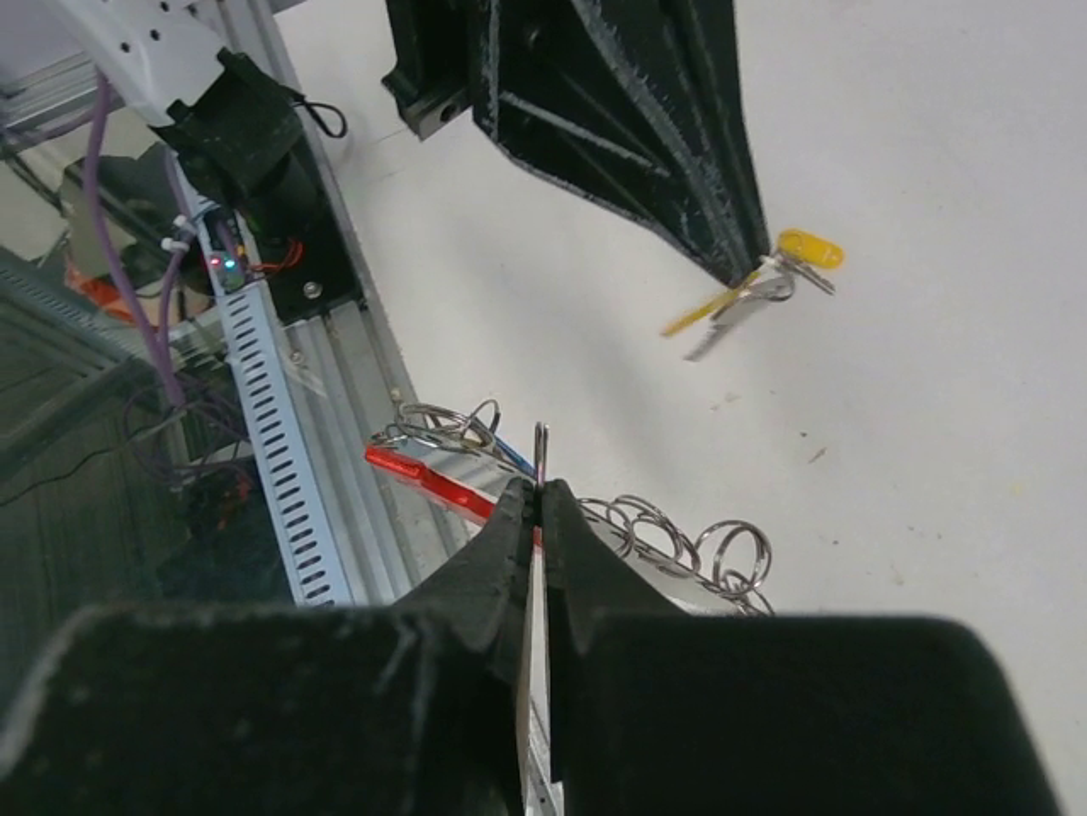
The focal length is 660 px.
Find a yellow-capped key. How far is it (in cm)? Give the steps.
Location: (802, 245)
Endpoints: (779, 236), (842, 261)
Apparent span = sqrt((842 - 779)**2 + (261 - 236)**2) = 68 px
Real span ~ 4.9 cm
Distance = focal length * real span / apparent span = 660 * 4.9 / 68 = 47.6 cm
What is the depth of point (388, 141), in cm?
57.2
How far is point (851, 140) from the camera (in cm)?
51.3
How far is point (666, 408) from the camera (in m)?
0.46
